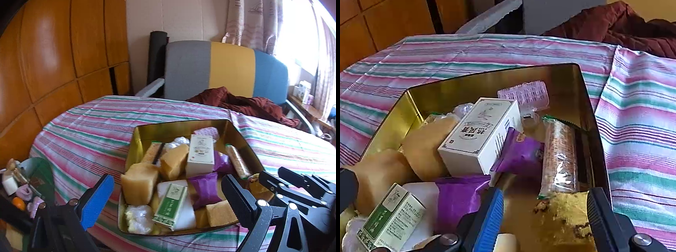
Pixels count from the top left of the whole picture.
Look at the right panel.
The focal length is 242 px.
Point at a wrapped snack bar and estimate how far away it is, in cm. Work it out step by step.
Position in the image: (559, 161)
Opposite edges: (542, 158), (577, 161)
Size in pixels = sqrt((577 - 542)^2 + (161 - 158)^2) = 35 px
Actual size ≈ 3.2 cm
Depth = focal length * actual size / size in pixels = 242 * 3.2 / 35 = 22.1 cm
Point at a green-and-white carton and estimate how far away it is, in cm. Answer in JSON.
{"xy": [391, 221], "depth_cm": 16.6}
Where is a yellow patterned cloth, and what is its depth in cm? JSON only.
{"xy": [569, 235], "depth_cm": 14.2}
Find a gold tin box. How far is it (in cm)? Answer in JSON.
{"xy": [487, 80], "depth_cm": 34.2}
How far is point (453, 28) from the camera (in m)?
1.244
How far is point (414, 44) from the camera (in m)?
0.651
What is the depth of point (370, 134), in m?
0.356
